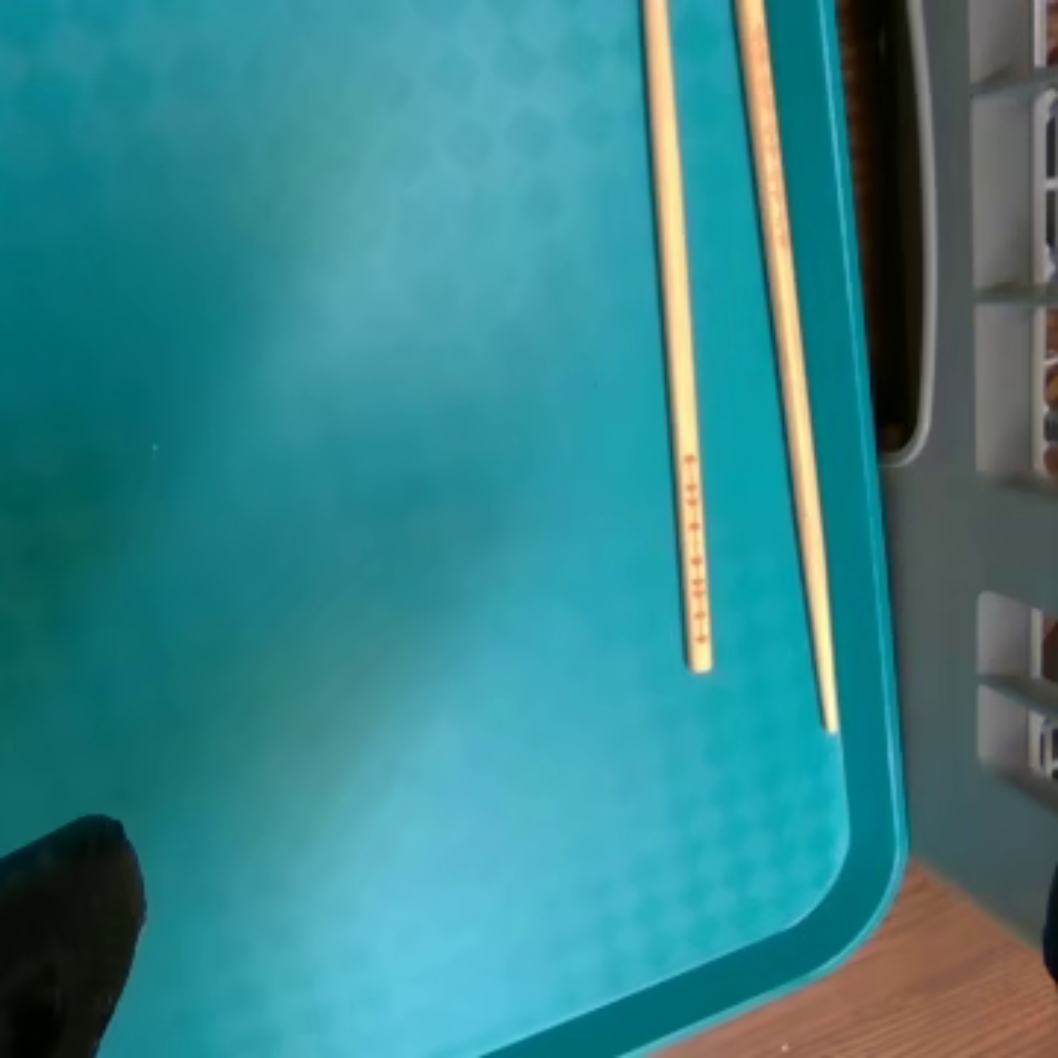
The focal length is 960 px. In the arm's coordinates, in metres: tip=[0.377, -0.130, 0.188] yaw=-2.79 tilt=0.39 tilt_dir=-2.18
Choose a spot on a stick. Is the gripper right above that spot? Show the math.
Stick: pixel (662, 92)
Where the gripper would land: (376, 499)
Error right in the image ≈ 0.081 m
Error up in the image ≈ 0.112 m
Image right, in the arm's axes = (cos(yaw), sin(yaw)) = (cos(-2.79), sin(-2.79)) = (-0.939, -0.344)
Image up, in the arm's axes = (-sin(yaw), cos(yaw)) = (0.344, -0.939)
Move = error right × image right + error up × image up = 0.081 × (-0.939, -0.344) + 0.112 × (0.344, -0.939) = (-0.038, -0.133) m
Goal = tip + move = (0.377, -0.130) + (-0.038, -0.133) = (0.339, -0.263) m
Length of the move = √((-0.038)² + (-0.133)²) = 0.138 m
Lined up (within 0.02 m)? 0.138 ≥ 0.02, so no
